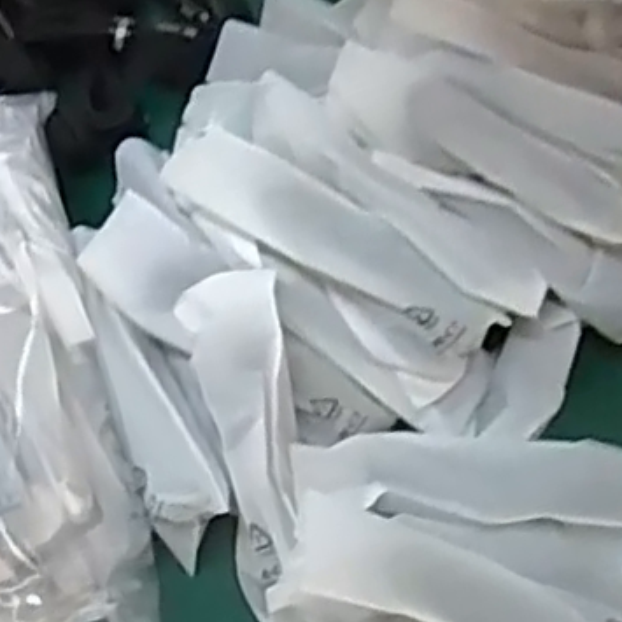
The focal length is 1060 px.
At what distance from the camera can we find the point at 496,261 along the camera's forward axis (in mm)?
468

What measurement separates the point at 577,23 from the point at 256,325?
0.680 feet

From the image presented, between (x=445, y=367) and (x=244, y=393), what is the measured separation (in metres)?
0.092

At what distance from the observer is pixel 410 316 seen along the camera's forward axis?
0.446 m

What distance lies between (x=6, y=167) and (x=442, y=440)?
0.229 m

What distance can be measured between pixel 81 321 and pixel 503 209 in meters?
0.191

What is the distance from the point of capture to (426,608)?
0.379m

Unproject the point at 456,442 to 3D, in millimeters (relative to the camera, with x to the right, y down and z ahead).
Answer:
(61, 56, 446)

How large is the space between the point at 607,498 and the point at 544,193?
0.443 ft

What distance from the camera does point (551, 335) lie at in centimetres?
47.2

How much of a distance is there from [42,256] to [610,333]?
0.834 ft

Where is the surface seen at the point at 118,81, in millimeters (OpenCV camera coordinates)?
(-108, -127, 592)

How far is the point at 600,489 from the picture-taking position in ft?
1.432

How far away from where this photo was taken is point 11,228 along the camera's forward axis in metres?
0.453

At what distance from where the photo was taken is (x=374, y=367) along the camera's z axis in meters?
0.460

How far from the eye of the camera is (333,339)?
1.509 feet

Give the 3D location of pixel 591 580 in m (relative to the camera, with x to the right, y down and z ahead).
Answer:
(0.109, 0.106, 0.413)

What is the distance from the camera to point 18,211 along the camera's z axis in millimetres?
461
